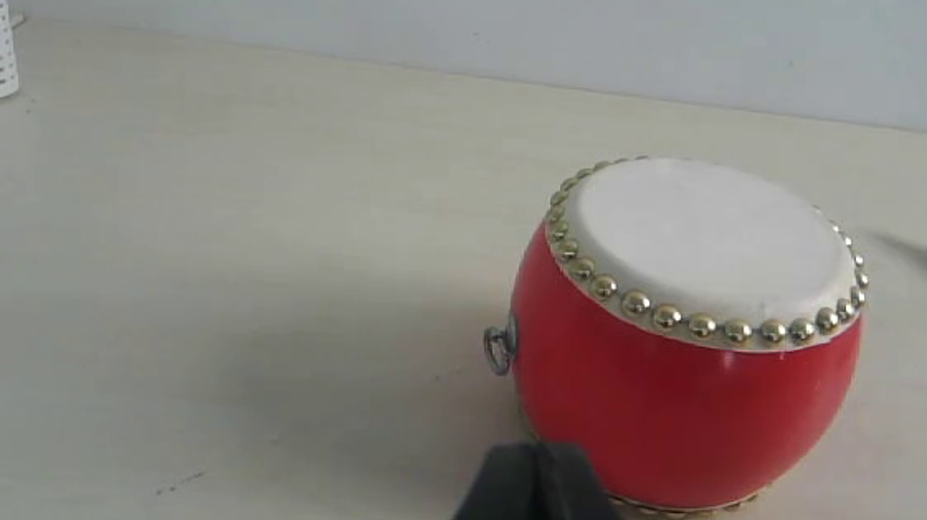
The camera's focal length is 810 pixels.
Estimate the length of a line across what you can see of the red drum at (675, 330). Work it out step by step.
True size ≈ 13.1 cm
Edge pixels: (524, 258), (838, 408)
Apparent size = √((838 - 524)² + (408 - 258)²) = 348 px
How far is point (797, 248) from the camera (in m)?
0.303
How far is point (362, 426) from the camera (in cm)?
34.5
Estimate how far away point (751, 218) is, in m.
0.316
